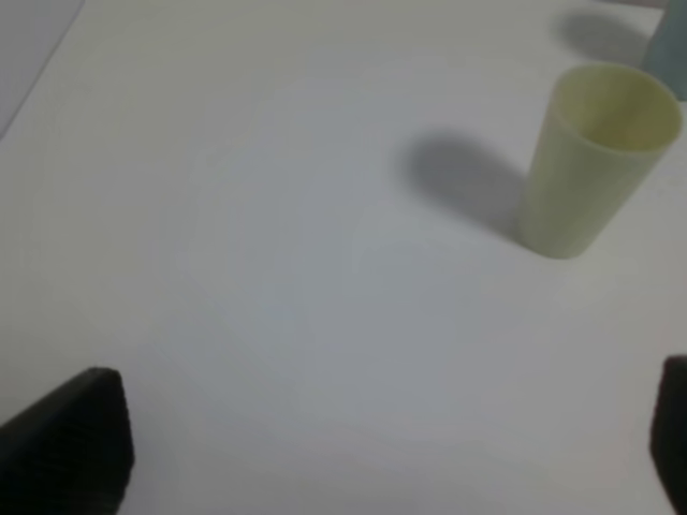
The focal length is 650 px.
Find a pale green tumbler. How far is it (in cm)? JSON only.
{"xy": [595, 161], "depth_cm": 30.8}
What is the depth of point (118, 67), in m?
0.475
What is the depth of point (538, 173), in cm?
35.0
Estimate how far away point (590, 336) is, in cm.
35.8
